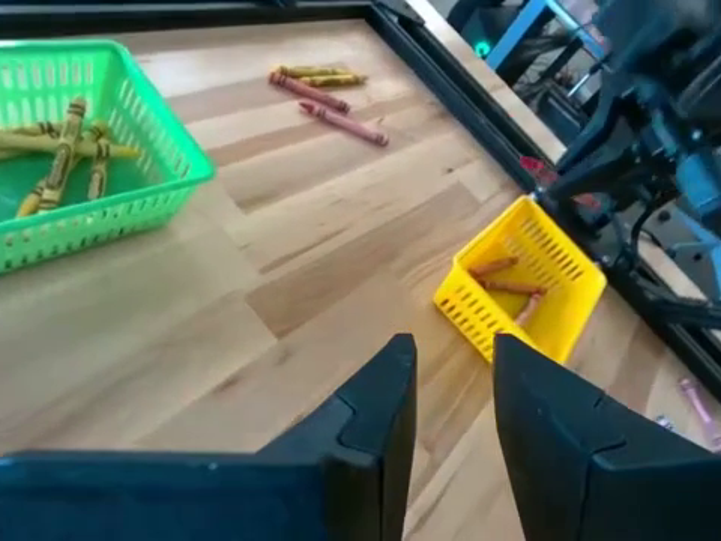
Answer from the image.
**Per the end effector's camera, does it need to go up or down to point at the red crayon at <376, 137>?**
up

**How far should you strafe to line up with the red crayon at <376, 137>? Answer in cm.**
left by 4.9 cm

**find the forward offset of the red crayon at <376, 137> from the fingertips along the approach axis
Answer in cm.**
approx. 39.7 cm

